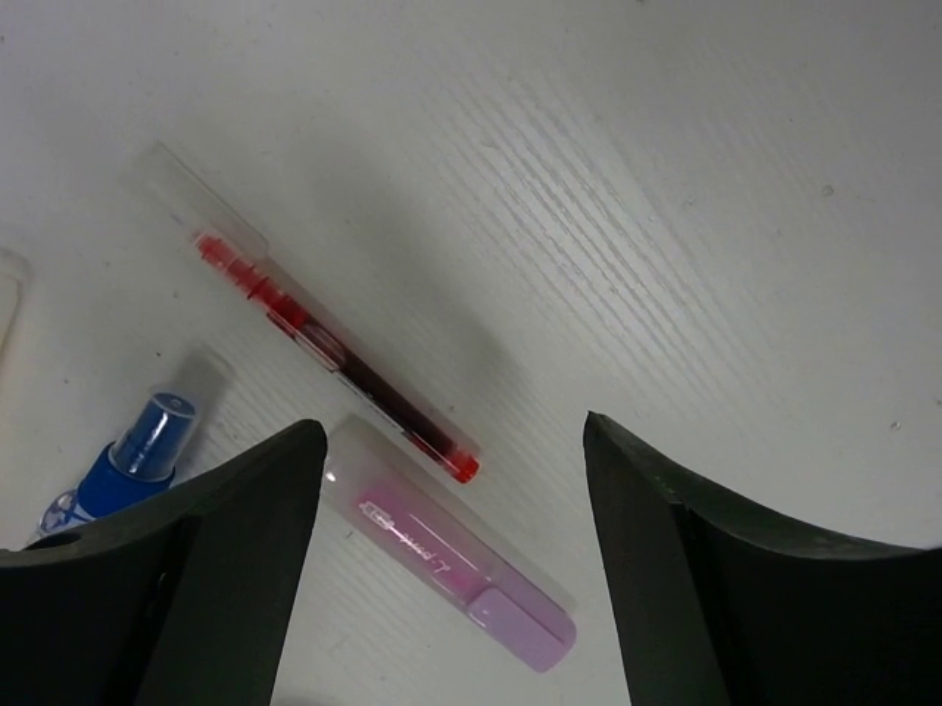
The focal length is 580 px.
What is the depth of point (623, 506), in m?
0.111
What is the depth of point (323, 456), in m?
0.148
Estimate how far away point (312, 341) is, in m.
0.183
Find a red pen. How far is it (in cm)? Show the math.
Location: (224, 236)
Edges: (140, 162), (476, 470)
Apparent size = sqrt((476 - 140)^2 + (470 - 162)^2) = 456 px
True size ≈ 14.2 cm
Depth = focal length * true size / apparent size = 580 * 14.2 / 456 = 18.1 cm
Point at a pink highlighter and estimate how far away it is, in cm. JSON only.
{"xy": [368, 489], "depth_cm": 19.7}
